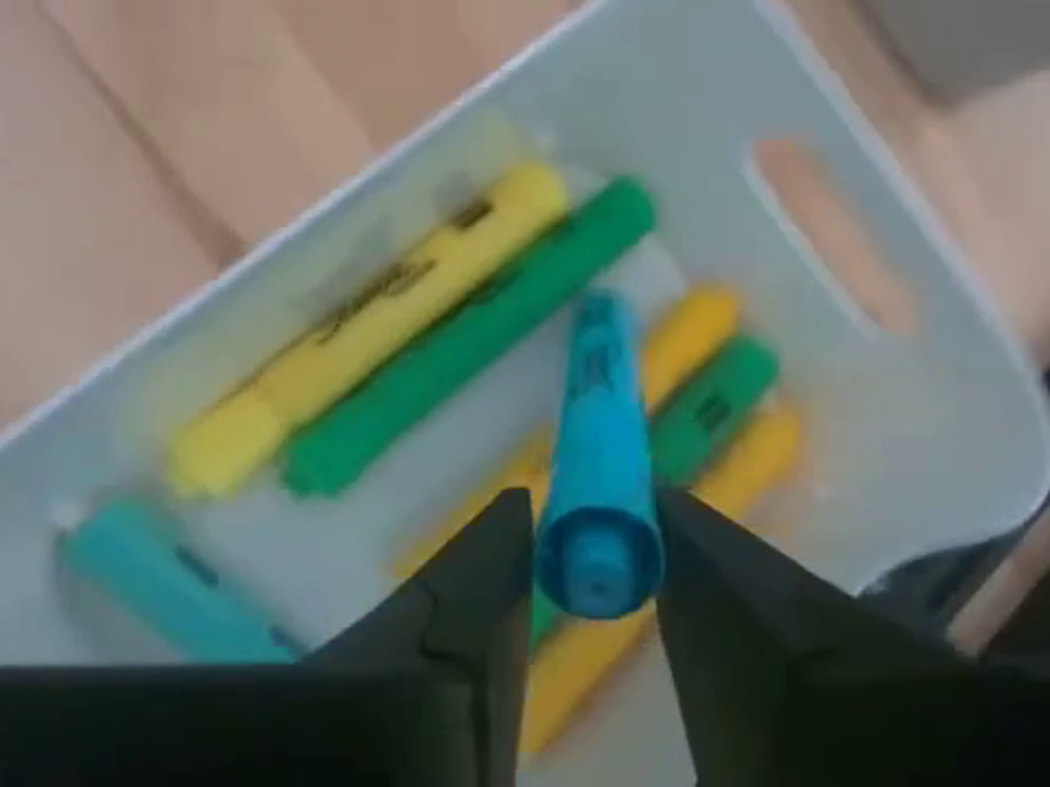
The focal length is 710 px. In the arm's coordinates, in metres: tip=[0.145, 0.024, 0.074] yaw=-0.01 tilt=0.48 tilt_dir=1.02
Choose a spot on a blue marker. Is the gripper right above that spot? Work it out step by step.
Blue marker: pixel (596, 473)
Going straight down, the gripper lands at: (595, 517)
Gap right in the image: about -0.003 m
Gap up in the image: about 0.007 m
Image right, in the arm's axes = (cos(yaw), sin(yaw)) = (cos(-0.01), sin(-0.01)) = (1.000, -0.010)
Image up, in the arm's axes = (-sin(yaw), cos(yaw)) = (0.010, 1.000)
Move = gap right * image right + gap up * image up = -0.003 * (1.000, -0.010) + 0.007 * (0.010, 1.000) = (-0.003, 0.007) m
Target = tip + move = (0.145, 0.024) + (-0.003, 0.007) = (0.142, 0.031) m
Distance to move = sqrt((-0.003)^2 + 0.007^2) = 0.008 m
Lined up (within 0.02 m)? 0.008 < 0.02, so yes
